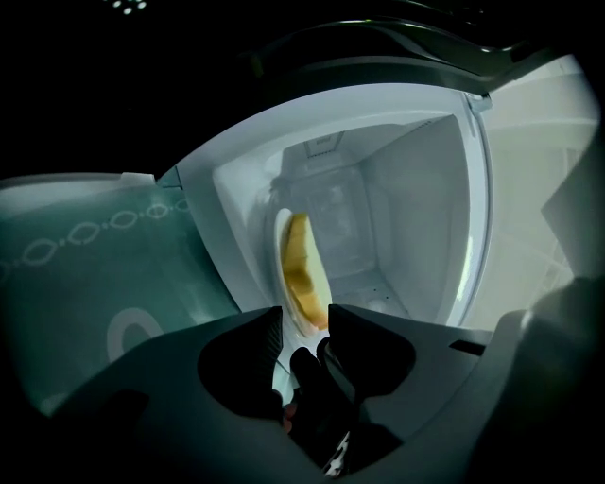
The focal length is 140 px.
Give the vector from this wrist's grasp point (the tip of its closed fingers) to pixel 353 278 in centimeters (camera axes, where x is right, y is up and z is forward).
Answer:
(12.5, -4.8, 25.5)

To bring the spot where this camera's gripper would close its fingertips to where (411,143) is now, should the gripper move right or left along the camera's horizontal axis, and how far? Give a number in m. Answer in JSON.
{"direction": "right", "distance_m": 0.105}

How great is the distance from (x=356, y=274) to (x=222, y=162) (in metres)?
0.383

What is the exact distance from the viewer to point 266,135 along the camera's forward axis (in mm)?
66

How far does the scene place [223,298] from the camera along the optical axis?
0.118 meters

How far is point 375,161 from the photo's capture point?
0.717ft

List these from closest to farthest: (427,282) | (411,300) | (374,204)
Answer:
(427,282) → (411,300) → (374,204)

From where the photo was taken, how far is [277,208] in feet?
0.579

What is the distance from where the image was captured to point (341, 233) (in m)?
0.357

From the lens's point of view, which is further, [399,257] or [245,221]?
[399,257]

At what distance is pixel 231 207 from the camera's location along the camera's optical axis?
92 millimetres

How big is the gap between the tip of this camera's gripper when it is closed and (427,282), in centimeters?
17.4

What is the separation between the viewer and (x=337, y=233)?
0.358m

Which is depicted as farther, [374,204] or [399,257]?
[374,204]

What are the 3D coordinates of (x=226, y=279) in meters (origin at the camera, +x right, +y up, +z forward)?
(-0.061, -0.031, 0.103)

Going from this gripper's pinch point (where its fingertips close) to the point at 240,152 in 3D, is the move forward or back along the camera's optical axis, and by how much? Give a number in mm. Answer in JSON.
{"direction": "back", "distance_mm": 39}

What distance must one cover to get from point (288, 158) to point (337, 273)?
0.318 meters

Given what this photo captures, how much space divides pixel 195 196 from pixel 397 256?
0.321 metres

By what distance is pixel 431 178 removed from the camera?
108 mm

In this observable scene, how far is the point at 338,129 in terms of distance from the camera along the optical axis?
7.2 cm

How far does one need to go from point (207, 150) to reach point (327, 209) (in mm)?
296

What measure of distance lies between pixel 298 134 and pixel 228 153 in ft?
0.137

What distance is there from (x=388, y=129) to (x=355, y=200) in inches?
8.55

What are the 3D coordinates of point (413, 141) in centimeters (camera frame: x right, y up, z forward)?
(11.2, 10.2, 10.7)

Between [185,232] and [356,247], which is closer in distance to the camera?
[185,232]

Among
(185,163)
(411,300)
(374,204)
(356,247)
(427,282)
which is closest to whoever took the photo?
(185,163)

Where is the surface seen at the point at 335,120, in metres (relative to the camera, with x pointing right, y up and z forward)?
(0.017, 0.064, 0.062)
